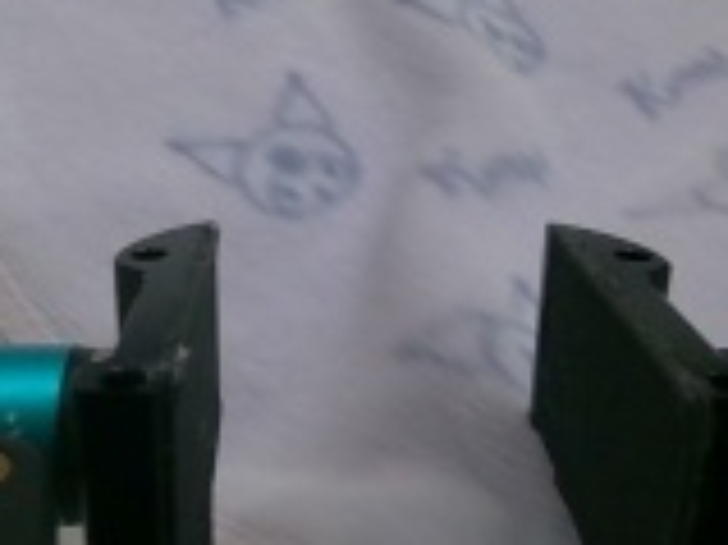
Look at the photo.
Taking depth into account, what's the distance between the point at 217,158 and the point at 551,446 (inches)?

3.0 in

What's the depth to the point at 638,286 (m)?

0.096 m

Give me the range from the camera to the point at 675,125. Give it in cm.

18.9 cm

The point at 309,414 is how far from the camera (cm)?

12.7 cm

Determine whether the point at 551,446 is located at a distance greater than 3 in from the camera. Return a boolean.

true

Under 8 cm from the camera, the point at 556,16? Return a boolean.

false

